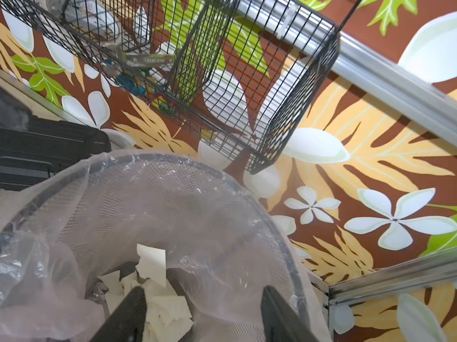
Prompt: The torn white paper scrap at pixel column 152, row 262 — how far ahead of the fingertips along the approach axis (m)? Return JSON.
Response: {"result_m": 0.169}

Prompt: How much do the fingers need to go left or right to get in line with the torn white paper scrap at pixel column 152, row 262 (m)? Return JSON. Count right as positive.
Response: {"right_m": -0.078}

